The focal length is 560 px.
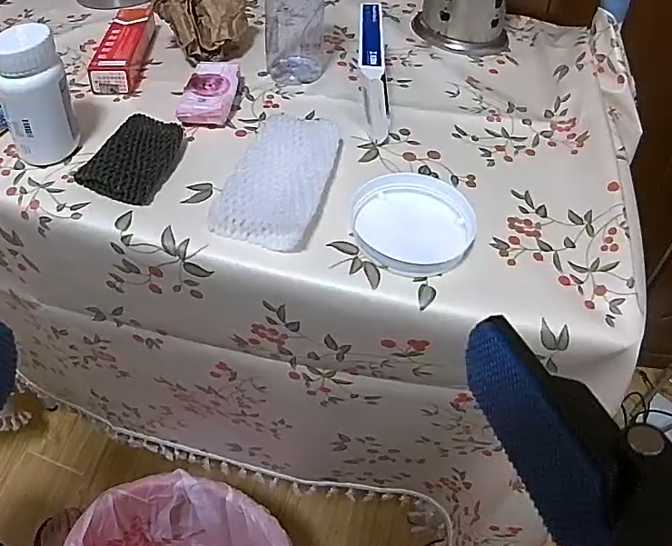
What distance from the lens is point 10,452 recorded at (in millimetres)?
948

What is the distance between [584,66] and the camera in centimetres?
51.7

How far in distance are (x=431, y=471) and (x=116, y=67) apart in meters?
0.515

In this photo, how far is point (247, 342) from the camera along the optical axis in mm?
439

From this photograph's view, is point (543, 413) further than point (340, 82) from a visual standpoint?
No

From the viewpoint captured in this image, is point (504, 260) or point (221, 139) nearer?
point (504, 260)

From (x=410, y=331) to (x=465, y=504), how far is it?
0.983 ft

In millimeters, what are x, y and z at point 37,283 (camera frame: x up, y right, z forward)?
(-18, -271, 464)

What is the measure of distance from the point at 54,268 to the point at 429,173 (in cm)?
32.5

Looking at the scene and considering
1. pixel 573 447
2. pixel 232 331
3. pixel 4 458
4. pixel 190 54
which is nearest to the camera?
pixel 573 447

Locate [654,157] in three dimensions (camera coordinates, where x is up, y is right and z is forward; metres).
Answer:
(0.158, 0.530, 0.801)

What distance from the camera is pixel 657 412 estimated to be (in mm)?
1089

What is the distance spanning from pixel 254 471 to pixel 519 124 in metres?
0.504

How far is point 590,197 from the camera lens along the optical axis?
42.4 cm

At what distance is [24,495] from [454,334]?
0.933 m

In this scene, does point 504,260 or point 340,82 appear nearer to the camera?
point 504,260

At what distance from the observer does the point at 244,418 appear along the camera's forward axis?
0.556 meters

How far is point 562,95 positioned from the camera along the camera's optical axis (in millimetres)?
509

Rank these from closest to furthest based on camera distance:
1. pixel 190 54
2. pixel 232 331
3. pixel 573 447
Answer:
1. pixel 573 447
2. pixel 232 331
3. pixel 190 54

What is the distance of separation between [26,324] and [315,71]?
1.349 ft

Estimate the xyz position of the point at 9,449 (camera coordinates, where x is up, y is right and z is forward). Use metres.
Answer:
(-0.386, -0.627, 0.952)

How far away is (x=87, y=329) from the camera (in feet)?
1.640

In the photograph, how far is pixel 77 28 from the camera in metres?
0.579
